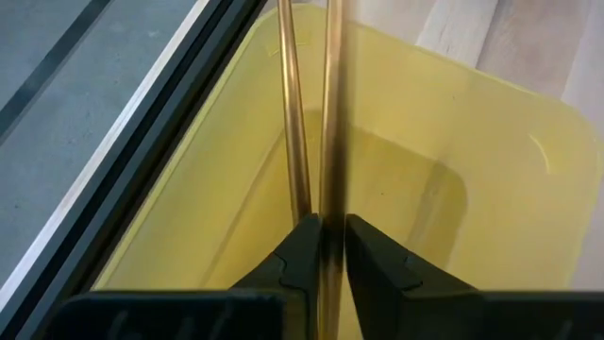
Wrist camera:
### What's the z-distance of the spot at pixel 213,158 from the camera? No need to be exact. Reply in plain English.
The spot at pixel 213,158 appears at a camera distance of 0.17m.

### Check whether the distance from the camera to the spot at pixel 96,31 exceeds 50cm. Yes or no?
Yes

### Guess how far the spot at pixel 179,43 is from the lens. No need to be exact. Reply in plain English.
The estimated depth of the spot at pixel 179,43 from the camera is 0.17m.

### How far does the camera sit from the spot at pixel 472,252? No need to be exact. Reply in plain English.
The estimated depth of the spot at pixel 472,252 from the camera is 0.15m.

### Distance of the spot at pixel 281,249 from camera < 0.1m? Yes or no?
Yes

